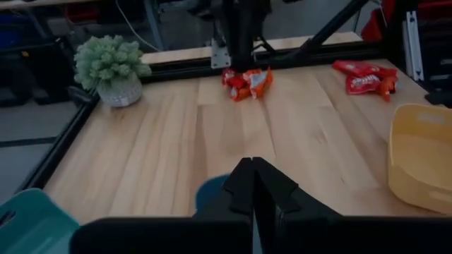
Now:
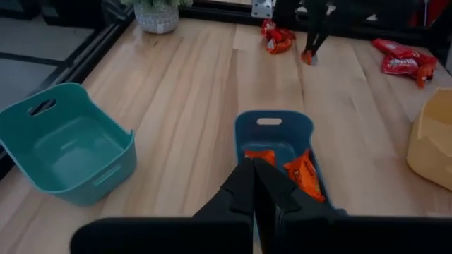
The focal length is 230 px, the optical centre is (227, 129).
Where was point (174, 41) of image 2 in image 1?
[141, 110]
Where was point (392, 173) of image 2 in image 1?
[377, 207]
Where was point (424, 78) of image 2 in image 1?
[388, 92]
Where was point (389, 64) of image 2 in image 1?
[352, 84]
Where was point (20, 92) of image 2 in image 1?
[18, 177]
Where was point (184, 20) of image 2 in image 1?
[149, 86]
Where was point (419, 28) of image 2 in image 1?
[372, 43]
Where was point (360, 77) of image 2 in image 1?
[327, 105]
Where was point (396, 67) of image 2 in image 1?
[359, 86]
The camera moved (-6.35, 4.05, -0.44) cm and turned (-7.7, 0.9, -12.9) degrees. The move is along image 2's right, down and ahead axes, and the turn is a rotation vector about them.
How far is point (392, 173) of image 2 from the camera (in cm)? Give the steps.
Match in image 1: (377, 207)
Lens distortion: small
With the camera's turn undone = (377, 207) rotated by (7.7, -0.9, 12.9) degrees = (349, 203)
Disparity in x = 349 - 392 = -43 px
Pixels from centre = 349 - 227 = 122 px
Depth = (focal length × move right - pixels from centre × move ahead) / disparity = (230 × (-6.35) - 122 × (-0.44)) / (-43) = (-1460.5 - (-53.68)) / (-43) = -1406.82 / (-43) = 32.7 cm
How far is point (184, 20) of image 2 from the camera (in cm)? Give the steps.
Match in image 1: (149, 86)
Lens distortion: small
With the camera's turn undone = (149, 86) rotated by (7.7, -0.9, 12.9) degrees = (157, 35)
Disparity in x = 157 - 184 = -27 px
Pixels from centre = 157 - 227 = -70 px
Depth = (focal length × move right - pixels from centre × move ahead) / disparity = (230 × (-6.35) - (-70) × (-0.44)) / (-27) = (-1460.5 - 30.8) / (-27) = -1491.3 / (-27) = 55.2 cm
